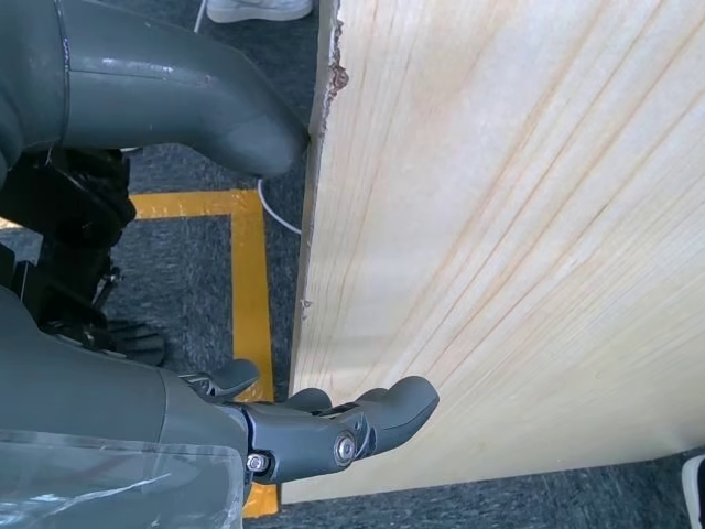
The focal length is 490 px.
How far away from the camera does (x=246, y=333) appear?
0.74 m

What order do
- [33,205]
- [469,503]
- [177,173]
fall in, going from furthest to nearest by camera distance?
[177,173], [469,503], [33,205]

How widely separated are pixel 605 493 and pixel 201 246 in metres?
0.68

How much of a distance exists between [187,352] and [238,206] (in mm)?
270

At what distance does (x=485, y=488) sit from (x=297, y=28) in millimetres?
921

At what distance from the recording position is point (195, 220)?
0.82 m

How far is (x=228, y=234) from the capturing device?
32.17 inches

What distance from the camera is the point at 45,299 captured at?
1.027ft

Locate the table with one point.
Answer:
(549, 244)

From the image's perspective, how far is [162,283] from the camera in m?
0.76

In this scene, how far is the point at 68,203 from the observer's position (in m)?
0.38

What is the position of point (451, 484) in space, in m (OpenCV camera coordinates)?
(0.128, 0.289, 0.661)

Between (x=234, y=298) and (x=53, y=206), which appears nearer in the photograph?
(x=53, y=206)

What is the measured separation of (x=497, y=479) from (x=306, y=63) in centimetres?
80.9

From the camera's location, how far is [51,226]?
398 mm

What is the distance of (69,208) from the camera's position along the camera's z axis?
38.7 cm

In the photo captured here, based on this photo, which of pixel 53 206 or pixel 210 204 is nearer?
pixel 53 206

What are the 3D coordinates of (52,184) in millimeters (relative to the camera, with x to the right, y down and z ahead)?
(-233, -62, 362)
